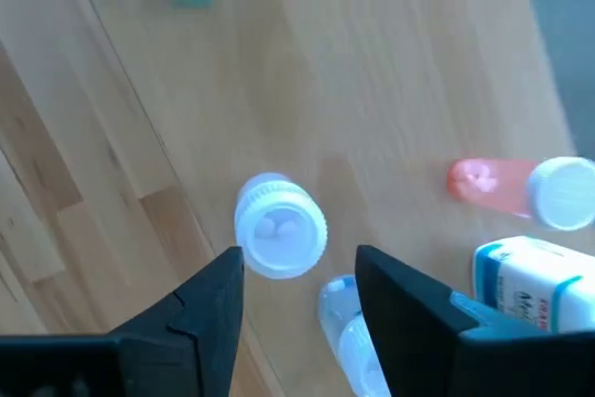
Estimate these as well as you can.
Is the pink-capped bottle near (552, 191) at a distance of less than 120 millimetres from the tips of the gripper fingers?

Yes.

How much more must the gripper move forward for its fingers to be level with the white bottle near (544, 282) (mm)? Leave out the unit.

31

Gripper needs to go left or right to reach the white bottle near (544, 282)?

right

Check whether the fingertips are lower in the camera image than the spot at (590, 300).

No.

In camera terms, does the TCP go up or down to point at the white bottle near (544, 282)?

down

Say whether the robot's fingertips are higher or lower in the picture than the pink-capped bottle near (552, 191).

Lower.

